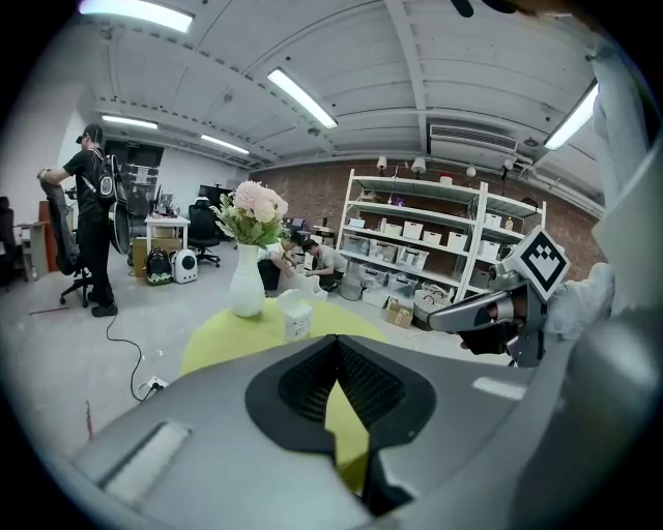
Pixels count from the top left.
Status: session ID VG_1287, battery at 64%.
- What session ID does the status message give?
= VG_1287
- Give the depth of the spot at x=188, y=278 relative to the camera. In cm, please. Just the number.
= 155
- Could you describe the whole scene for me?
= This is a wide, fisheye view of a workshop-like room with a white ceiling, strip lights and a brick wall at the back. A vase of flowers stands on a yellow-green round table just beyond a gripper, with white shelving full of bins behind it. One person in black stands on the left, while others are low down near the shelves.
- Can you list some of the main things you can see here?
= Flower vase, round table, shelves, office chairs, people, robot gripper
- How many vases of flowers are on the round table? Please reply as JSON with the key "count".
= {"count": 1}
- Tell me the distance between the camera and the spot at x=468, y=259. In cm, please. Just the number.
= 167
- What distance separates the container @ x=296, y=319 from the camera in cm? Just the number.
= 33
